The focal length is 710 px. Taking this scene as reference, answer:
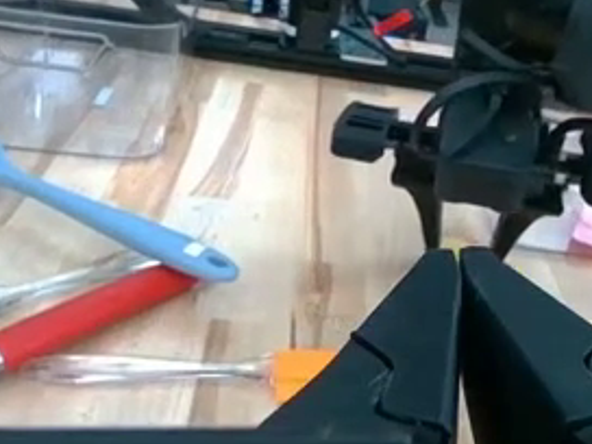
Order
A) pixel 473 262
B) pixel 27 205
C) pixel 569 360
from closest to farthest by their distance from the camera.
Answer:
pixel 569 360
pixel 473 262
pixel 27 205

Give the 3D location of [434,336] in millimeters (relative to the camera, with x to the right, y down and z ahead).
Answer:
(15, 12, 76)

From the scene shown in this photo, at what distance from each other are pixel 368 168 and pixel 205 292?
0.214 metres

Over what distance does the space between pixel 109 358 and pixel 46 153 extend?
0.220 meters

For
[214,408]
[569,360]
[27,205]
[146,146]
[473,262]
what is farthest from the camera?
[146,146]

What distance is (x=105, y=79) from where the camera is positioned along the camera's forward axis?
0.514m

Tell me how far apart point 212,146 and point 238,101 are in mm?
103

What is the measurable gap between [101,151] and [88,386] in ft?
0.741

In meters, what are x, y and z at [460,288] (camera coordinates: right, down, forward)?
(0.021, 0.008, 0.090)

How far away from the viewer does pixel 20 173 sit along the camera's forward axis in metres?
0.469

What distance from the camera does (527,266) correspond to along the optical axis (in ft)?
1.575

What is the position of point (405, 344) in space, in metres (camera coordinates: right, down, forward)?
(0.012, 0.013, 0.073)

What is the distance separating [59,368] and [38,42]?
24.0cm

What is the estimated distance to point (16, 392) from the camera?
13.94 inches

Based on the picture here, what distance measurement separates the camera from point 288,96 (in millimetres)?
696

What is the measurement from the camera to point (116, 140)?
542 millimetres

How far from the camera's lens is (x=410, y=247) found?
1.606ft

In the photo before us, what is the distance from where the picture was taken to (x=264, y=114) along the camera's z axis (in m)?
0.656

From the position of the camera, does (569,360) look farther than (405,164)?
No

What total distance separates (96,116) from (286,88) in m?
0.238

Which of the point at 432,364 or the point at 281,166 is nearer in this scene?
the point at 432,364

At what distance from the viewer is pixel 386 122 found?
428 millimetres
